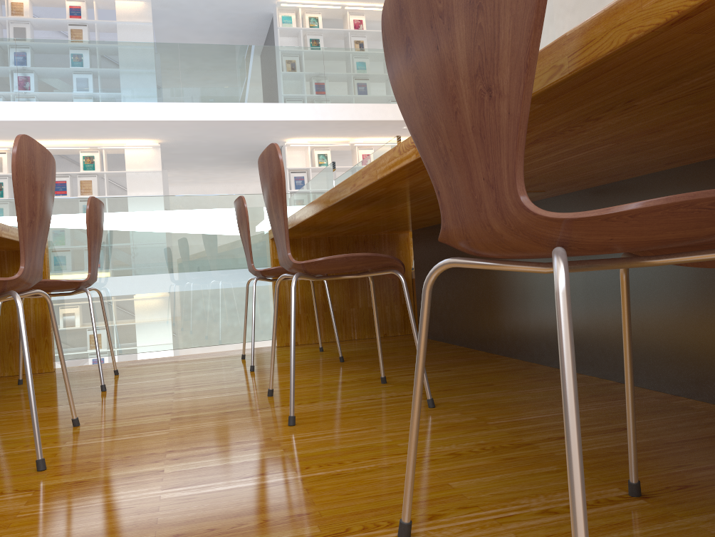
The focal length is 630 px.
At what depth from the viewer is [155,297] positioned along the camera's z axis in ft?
10.2

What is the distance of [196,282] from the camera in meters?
3.18

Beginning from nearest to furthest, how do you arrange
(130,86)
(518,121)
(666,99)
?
(518,121) < (666,99) < (130,86)

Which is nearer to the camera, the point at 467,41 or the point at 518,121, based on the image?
the point at 518,121

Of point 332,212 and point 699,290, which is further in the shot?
point 332,212

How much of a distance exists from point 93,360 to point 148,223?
6.06 meters

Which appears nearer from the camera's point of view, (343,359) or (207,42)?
(343,359)

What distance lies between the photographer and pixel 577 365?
1955mm

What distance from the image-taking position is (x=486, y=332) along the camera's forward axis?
2544mm

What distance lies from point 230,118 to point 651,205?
774 cm

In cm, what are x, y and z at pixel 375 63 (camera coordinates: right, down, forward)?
(24, -273, 842)

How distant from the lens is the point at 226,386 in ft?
7.00

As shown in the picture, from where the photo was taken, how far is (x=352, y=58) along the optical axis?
8.34 meters

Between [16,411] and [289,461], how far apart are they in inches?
45.6

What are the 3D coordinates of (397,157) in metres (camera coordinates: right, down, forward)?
(0.08, -0.22, 1.27)

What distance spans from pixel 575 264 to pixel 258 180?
40.7 ft

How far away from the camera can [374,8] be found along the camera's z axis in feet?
31.1

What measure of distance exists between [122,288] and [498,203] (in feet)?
9.10

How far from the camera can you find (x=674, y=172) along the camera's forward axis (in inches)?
60.0

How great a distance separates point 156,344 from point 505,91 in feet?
9.30

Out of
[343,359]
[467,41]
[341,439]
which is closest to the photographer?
[467,41]

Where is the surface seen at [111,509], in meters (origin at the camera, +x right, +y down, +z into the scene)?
(-0.40, 0.39, 1.02)

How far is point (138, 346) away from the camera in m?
3.08
